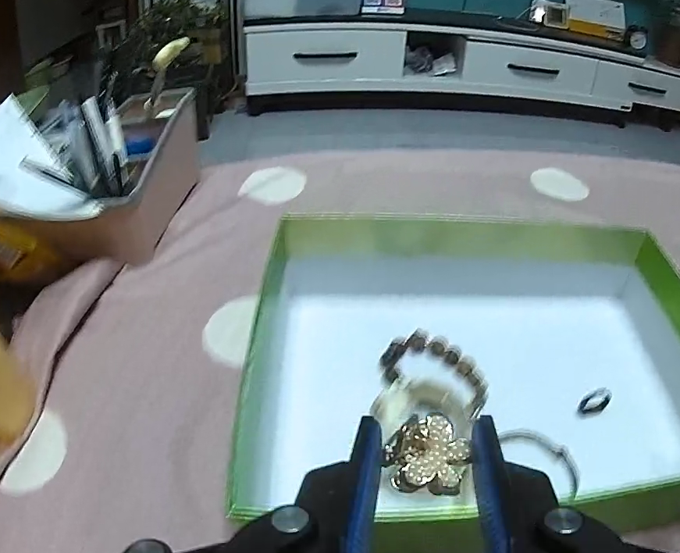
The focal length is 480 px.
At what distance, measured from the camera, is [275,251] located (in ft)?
0.986

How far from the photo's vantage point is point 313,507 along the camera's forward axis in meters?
0.087

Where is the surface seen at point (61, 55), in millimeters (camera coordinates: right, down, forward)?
(-2031, -1553, 2713)

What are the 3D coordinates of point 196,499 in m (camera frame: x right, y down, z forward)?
(-0.086, 0.123, 0.243)

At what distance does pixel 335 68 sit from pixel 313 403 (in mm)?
1676

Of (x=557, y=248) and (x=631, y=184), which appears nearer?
(x=557, y=248)

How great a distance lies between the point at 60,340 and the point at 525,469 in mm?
341

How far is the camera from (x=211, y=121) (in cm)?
178.8

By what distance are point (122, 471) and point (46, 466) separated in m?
0.060

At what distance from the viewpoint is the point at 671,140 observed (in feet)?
6.176

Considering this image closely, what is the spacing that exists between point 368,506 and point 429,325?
0.838 feet

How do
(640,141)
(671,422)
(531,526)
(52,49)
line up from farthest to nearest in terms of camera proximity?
(52,49) > (640,141) > (671,422) > (531,526)

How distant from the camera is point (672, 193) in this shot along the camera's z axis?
516 mm

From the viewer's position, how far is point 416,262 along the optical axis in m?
0.342

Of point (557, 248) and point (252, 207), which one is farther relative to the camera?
point (252, 207)

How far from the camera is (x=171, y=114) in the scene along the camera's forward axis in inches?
17.28

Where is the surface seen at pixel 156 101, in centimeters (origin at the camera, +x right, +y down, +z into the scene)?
(-18.2, -16.7, 41.9)

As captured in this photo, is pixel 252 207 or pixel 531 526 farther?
pixel 252 207

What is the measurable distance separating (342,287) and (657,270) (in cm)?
23.9

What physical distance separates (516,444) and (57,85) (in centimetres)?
342.4

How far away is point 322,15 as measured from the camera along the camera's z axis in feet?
5.324

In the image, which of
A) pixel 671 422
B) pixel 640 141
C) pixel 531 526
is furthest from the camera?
pixel 640 141

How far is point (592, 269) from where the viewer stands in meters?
0.339
